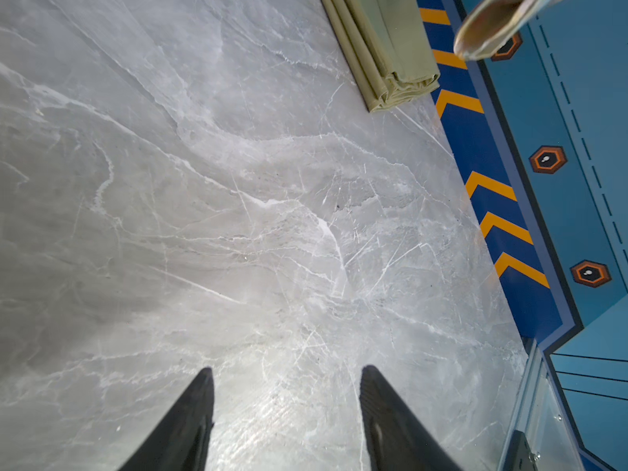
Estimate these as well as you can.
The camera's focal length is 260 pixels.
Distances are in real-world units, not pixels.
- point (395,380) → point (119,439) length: 24.3 cm.
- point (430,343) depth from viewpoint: 33.8 cm.
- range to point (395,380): 28.3 cm.
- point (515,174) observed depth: 52.1 cm.
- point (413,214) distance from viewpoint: 37.4 cm.
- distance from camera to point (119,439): 13.2 cm.
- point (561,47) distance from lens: 43.7 cm.
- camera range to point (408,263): 34.2 cm.
